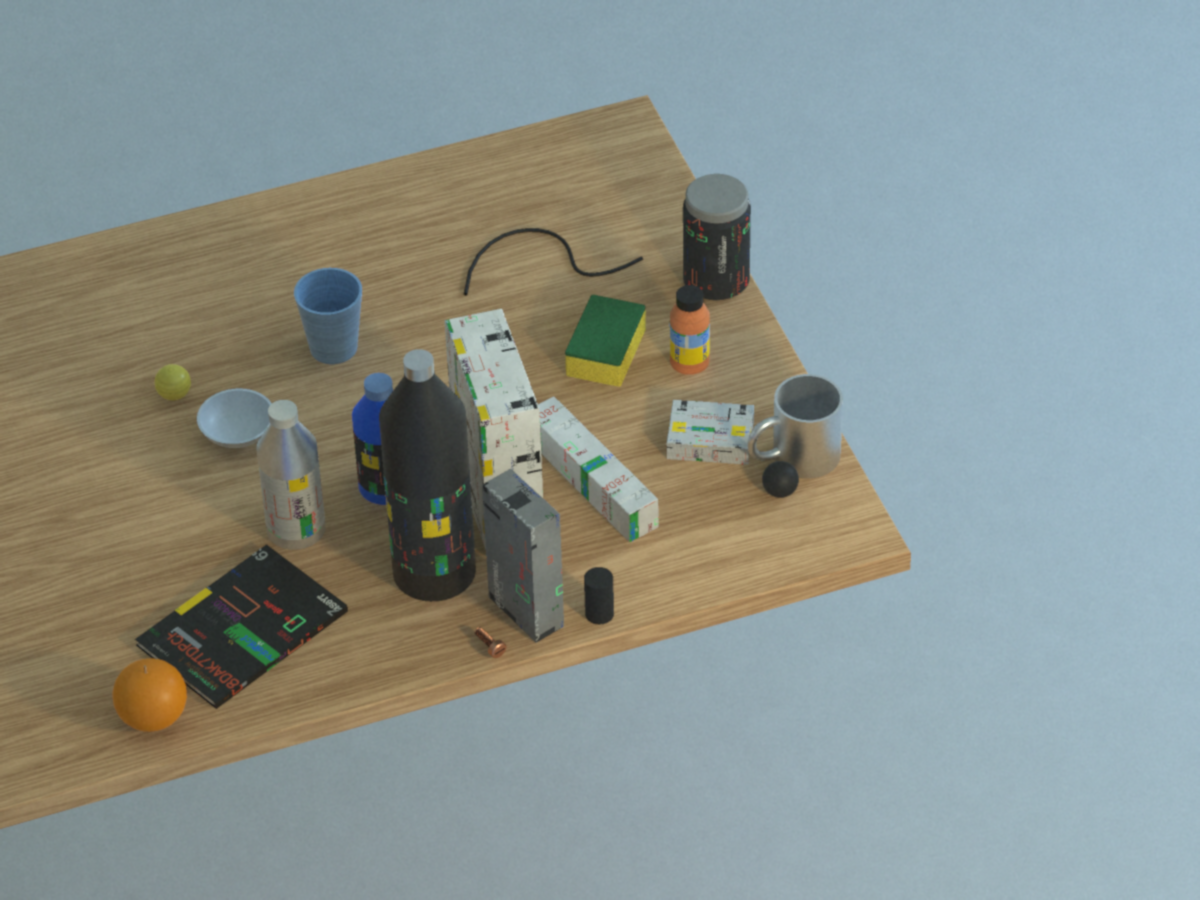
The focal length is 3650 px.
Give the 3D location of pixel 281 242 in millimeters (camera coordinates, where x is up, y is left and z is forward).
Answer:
(240, 368, 4215)

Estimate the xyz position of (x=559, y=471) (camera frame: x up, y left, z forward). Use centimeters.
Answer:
(-2.3, 4.4, 394.8)

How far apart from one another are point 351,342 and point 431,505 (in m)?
0.398

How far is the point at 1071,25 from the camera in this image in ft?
18.386

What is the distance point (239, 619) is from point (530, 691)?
0.947m

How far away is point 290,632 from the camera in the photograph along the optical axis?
378.2 cm

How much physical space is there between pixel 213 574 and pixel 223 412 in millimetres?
234

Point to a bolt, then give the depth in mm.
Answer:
[491,643], 3762 mm

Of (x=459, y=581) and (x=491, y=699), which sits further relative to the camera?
(x=491, y=699)

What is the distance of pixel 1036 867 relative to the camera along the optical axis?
14.686 ft

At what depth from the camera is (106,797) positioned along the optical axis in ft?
12.074

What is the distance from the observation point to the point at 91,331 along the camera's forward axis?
4.117m

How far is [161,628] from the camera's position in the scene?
379.0cm

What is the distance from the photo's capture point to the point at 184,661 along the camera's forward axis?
375.7 cm

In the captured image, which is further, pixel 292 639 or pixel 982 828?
pixel 982 828

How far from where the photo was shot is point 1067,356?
509.9cm

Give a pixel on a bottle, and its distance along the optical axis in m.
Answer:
(689, 331), 4.003 m

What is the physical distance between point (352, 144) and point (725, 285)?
145.1 centimetres

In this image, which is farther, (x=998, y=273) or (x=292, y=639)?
(x=998, y=273)
